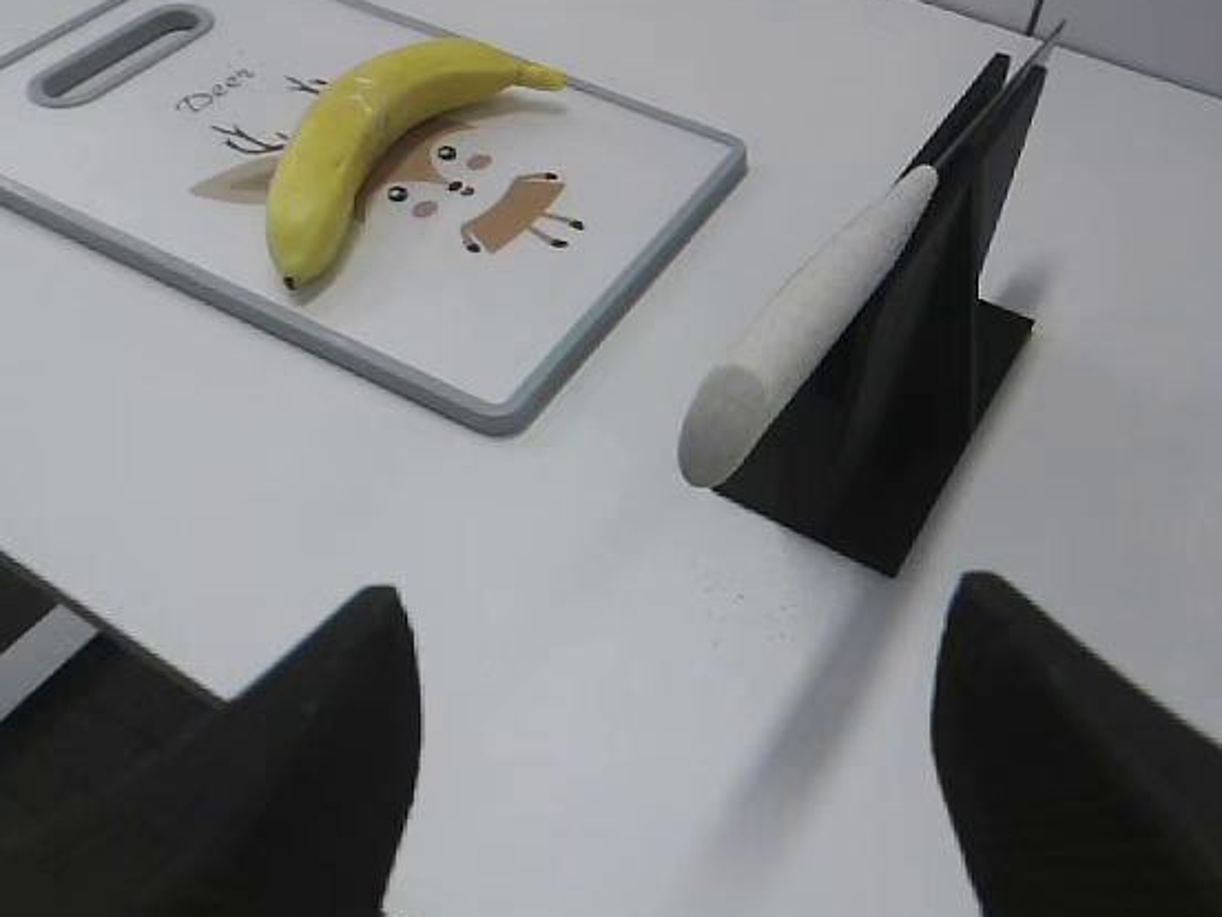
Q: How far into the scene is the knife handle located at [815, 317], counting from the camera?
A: Roughly 10.8in.
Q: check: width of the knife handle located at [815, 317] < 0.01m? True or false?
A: False.
